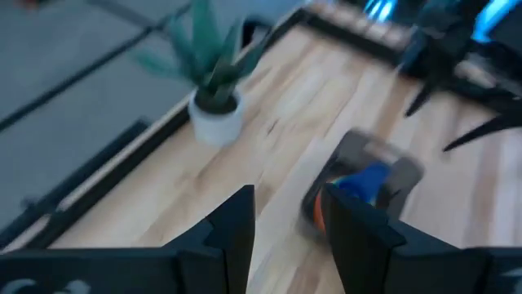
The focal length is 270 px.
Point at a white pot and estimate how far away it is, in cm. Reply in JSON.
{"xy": [216, 126], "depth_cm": 46.7}
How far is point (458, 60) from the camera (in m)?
0.268
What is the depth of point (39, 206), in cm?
37.9
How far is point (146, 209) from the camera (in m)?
0.429
